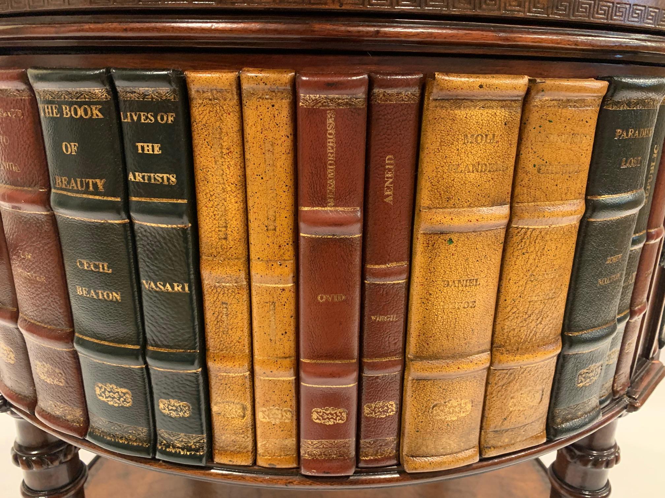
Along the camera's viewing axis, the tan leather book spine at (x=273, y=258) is 366mm out.
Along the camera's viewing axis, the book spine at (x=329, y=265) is 361mm out.
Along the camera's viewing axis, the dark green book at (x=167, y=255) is 369mm out.
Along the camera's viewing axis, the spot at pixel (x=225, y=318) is 380mm out.
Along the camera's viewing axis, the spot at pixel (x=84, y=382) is 413mm out.
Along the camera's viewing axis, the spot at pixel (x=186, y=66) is 351mm out.
